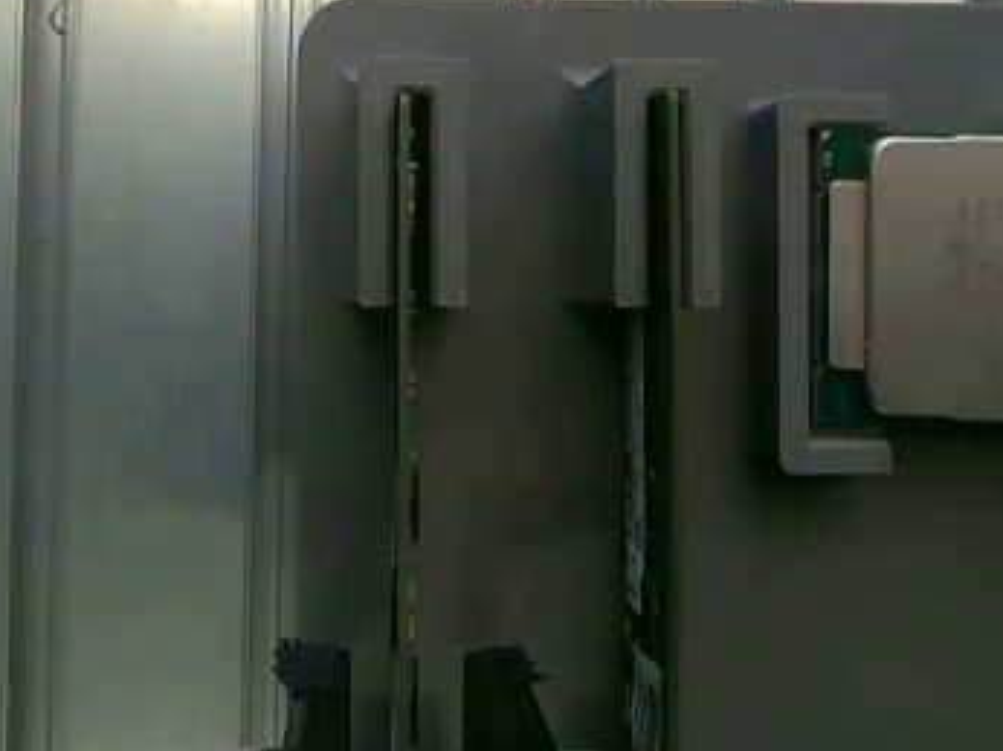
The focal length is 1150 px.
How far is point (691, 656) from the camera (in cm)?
18.2
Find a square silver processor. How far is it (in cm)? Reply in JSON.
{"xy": [987, 227], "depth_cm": 17.2}
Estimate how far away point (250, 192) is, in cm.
19.0
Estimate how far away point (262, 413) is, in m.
0.189
